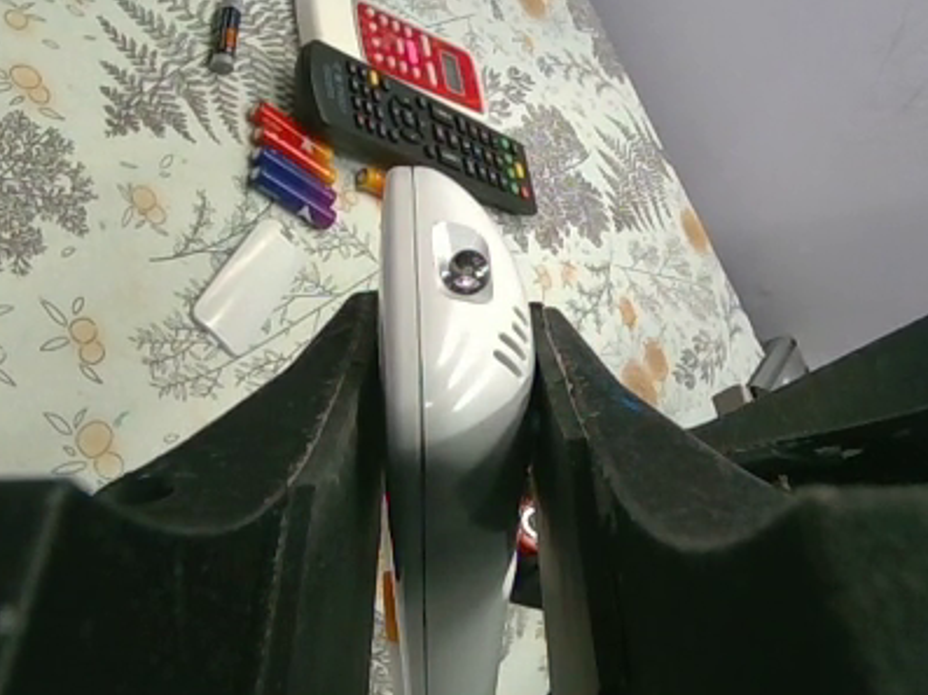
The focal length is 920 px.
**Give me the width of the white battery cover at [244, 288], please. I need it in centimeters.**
about 2.8cm

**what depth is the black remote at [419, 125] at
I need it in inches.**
about 18.5in

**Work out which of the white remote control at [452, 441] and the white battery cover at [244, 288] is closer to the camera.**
the white remote control

